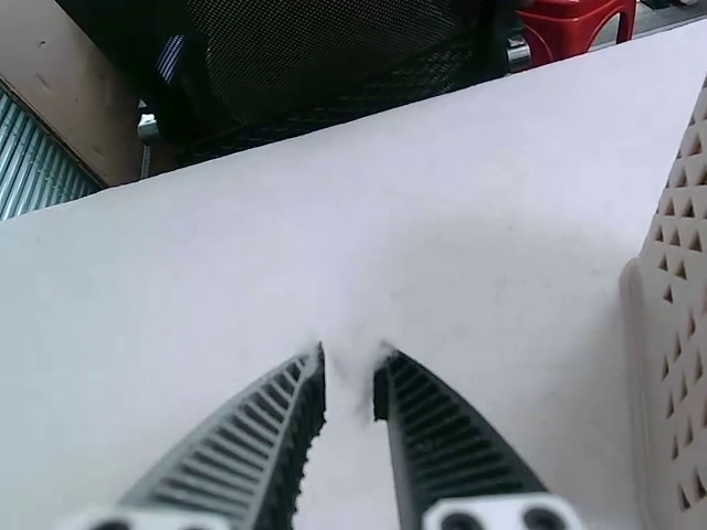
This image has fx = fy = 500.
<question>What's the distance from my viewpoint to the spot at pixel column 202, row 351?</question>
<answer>Approximately 11 inches.</answer>
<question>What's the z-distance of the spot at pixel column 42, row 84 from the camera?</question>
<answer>Somewhere near 41 inches.</answer>
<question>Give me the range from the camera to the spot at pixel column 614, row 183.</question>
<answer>It's about 12 inches away.</answer>
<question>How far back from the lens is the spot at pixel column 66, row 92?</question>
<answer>Estimated at 44 inches.</answer>
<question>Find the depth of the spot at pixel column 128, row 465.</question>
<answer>The depth is 10 inches.</answer>
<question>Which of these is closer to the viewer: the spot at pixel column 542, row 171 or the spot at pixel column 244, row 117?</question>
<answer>Going with the spot at pixel column 542, row 171.</answer>
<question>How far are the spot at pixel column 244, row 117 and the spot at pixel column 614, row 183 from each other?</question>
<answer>Estimated: 18 inches.</answer>
